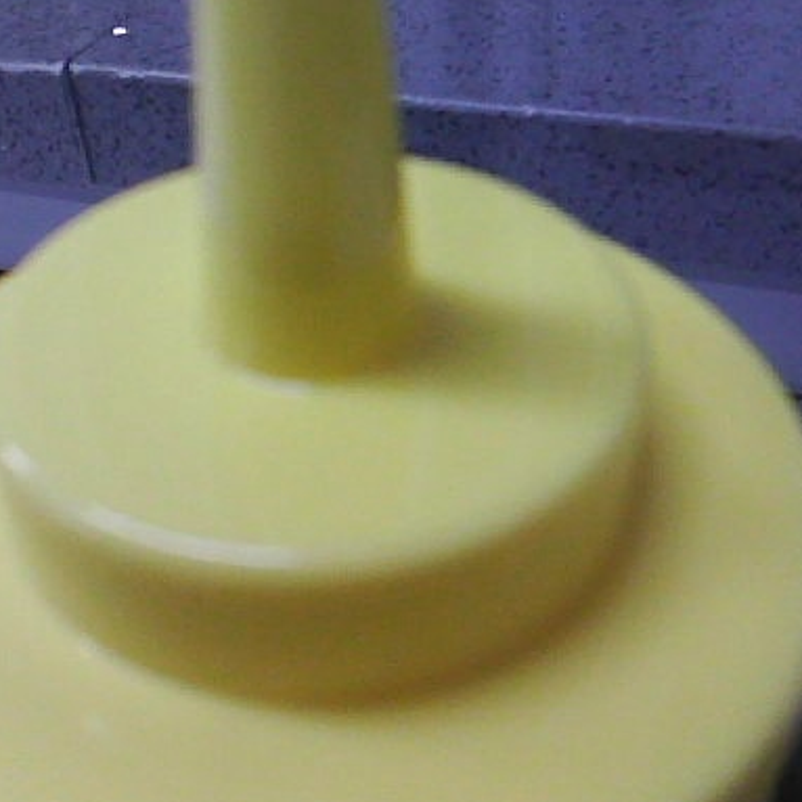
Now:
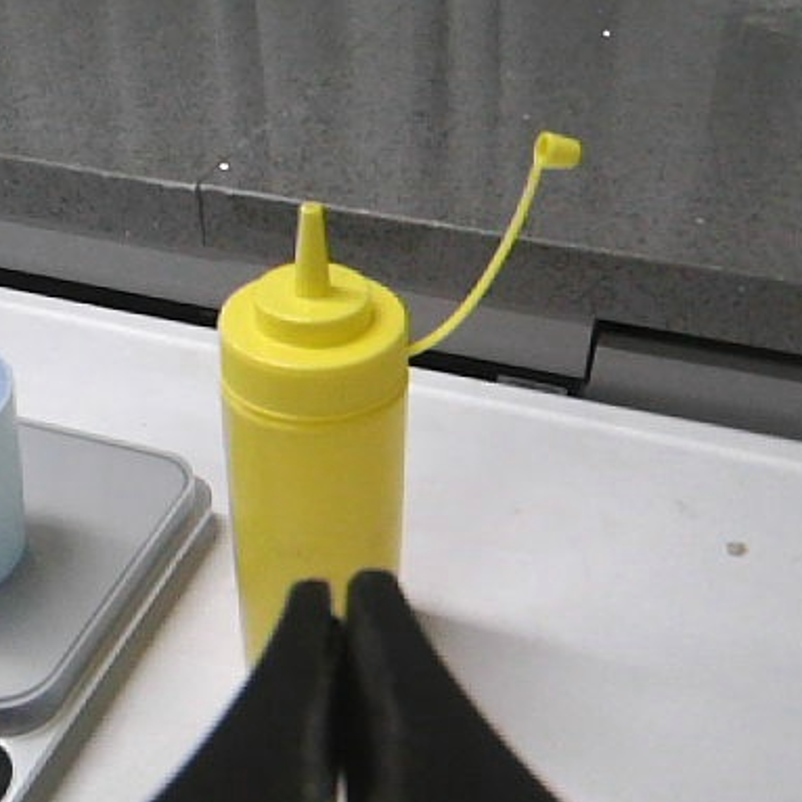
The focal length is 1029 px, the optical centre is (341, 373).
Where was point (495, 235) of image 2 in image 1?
[655, 125]
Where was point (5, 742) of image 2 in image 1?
out of view
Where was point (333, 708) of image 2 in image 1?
on the gripper
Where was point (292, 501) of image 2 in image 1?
out of view
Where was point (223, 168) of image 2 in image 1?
[117, 34]
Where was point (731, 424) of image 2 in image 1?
out of view
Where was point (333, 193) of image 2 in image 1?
hidden
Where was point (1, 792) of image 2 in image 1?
out of view
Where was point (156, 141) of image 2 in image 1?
out of view
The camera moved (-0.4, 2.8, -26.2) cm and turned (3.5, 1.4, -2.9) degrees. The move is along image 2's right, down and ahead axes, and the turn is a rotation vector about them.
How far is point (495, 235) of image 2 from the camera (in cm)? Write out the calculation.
Match in image 1: (655, 125)
Lens distortion: small
With the camera's turn undone = (655, 125) rotated by (-3.5, -1.4, 2.9) degrees = (634, 207)
Parallax in x = 634 - 495 = 139 px
Pixels from centre = 634 - 341 = 293 px
Depth = (focal length * move right - pixels from centre * move ahead) / parallax = (1029 * (-0.4) - 293 * (-26.2)) / 139 = (-411.6 - (-7676.6)) / 139 = 7265 / 139 = 52.3 cm
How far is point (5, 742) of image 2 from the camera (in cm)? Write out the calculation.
Match in image 1: out of view, so can't triangulate
Depth ≈ 36.9 cm
